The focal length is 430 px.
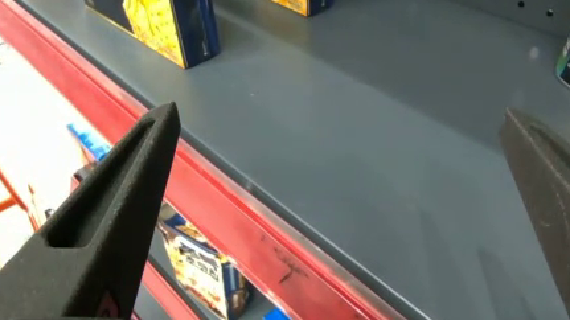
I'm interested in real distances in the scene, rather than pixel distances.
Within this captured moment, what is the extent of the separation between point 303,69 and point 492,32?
0.17 meters

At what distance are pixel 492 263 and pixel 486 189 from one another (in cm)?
4.9

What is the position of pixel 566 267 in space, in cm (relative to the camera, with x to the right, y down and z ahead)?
(6.2, 2.4, 9.3)

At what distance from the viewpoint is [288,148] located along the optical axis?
0.28 metres

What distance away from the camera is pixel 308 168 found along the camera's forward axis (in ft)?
0.89

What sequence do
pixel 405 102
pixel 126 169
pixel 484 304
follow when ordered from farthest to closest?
1. pixel 405 102
2. pixel 484 304
3. pixel 126 169

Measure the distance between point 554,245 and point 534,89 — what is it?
10.15 inches

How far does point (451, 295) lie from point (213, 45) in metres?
0.26

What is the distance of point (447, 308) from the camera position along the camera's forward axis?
0.679 ft

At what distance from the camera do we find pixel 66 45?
1.296ft

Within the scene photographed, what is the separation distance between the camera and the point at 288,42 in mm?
372

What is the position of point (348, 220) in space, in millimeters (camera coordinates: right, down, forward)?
(35, 33, 244)

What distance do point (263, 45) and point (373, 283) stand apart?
22.9cm

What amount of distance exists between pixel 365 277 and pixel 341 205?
0.05 meters

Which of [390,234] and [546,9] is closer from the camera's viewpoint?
[390,234]

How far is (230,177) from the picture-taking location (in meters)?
0.28

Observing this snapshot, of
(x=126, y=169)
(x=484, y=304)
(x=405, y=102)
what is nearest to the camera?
(x=126, y=169)

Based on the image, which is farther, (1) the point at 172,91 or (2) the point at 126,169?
(1) the point at 172,91

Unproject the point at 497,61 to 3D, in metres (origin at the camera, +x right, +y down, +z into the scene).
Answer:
(0.171, -0.079, 0.335)

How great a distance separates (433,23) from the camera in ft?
1.24

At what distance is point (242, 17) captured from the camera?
40.3cm

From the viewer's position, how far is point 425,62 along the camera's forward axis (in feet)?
1.11

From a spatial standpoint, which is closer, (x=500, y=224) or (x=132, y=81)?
(x=500, y=224)
